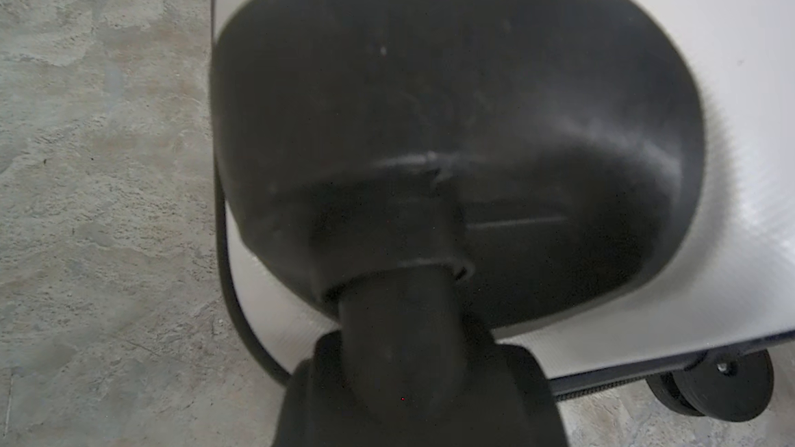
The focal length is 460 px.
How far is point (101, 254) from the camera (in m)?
0.23
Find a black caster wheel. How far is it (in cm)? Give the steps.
Pixel: (724, 391)
Opposite edges: (665, 406), (773, 381)
Size in pixels = √((773 - 665)² + (406 - 381)²) = 111 px
True size ≈ 6.9 cm
Depth = focal length · true size / size in pixels = 460 · 6.9 / 111 = 28.6 cm
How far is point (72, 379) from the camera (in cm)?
20.8
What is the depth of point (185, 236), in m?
0.25
